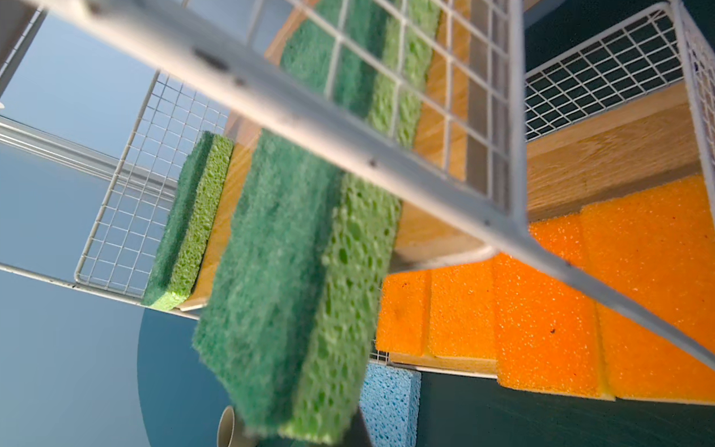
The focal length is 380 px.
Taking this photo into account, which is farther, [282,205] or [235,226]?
[235,226]

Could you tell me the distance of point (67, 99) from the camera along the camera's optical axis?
59.3 cm

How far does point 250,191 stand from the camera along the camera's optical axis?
0.127 m

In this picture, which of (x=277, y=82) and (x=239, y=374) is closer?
(x=277, y=82)

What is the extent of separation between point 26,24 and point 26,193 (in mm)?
529

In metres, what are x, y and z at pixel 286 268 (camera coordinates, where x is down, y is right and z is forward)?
(0.009, -0.016, 0.082)

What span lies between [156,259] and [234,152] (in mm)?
97

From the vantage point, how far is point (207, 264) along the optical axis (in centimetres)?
23.9

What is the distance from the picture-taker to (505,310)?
308mm

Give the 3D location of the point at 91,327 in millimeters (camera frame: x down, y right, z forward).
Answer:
(177, -490, 664)

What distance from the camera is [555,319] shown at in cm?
27.7

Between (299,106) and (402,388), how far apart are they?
1.267ft

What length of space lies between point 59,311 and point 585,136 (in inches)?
31.96

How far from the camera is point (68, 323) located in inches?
25.39

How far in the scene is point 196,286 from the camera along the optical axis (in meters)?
0.242

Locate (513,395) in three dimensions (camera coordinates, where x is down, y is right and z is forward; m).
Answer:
(0.127, 0.123, 0.320)

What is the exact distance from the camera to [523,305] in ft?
0.978

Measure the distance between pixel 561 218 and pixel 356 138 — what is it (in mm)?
289

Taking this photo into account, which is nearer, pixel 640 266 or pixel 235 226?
pixel 235 226

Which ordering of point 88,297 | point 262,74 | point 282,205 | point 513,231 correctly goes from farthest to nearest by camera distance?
point 88,297
point 282,205
point 513,231
point 262,74

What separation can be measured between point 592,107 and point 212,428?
789 millimetres

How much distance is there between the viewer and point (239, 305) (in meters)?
0.099

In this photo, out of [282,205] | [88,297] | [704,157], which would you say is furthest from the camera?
[88,297]
